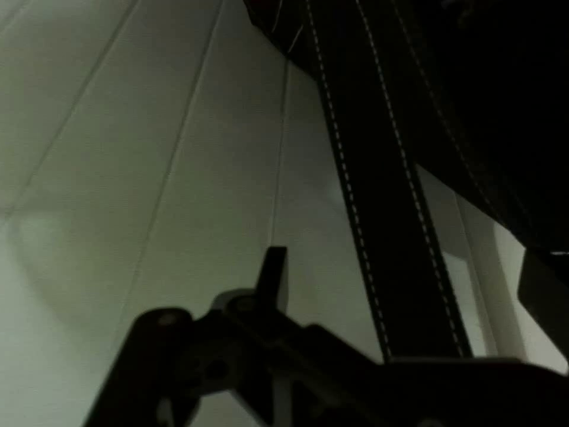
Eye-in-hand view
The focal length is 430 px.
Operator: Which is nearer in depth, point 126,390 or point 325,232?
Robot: Point 126,390.
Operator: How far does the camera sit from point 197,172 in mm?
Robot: 357 millimetres.
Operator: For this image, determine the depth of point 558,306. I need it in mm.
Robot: 128 millimetres.
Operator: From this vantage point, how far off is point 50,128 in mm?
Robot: 354 millimetres.
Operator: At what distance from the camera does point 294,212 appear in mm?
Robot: 348 millimetres.
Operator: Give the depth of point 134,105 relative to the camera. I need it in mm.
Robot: 387 millimetres.
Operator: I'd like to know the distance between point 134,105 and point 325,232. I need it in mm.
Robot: 199 millimetres.
